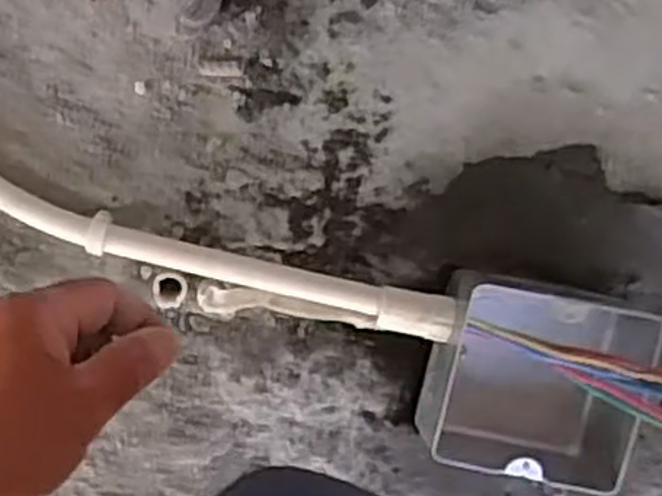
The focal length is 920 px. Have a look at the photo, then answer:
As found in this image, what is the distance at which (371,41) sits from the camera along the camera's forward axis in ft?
1.78

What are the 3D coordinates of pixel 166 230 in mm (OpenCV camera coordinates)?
(-96, -10, 527)

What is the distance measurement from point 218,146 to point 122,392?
0.686 feet

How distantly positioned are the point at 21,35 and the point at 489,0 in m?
0.27

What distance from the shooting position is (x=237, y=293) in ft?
1.73

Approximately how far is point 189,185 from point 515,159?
0.618 feet

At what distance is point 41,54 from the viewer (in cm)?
50.6

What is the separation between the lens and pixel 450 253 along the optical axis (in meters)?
0.56

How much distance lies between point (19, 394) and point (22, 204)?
0.20 metres

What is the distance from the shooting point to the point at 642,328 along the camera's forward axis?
561mm

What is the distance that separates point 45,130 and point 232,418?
20.0 cm

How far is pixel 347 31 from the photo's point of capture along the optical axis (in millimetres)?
539

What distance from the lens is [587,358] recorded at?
513 mm

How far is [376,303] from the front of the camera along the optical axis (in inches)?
20.53

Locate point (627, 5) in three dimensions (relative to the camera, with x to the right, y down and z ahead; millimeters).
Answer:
(164, -139, 566)

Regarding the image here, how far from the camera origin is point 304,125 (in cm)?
53.8

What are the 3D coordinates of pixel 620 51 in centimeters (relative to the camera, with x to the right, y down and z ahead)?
(16.1, -11.3, 56.7)

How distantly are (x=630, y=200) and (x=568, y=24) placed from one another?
0.11 m
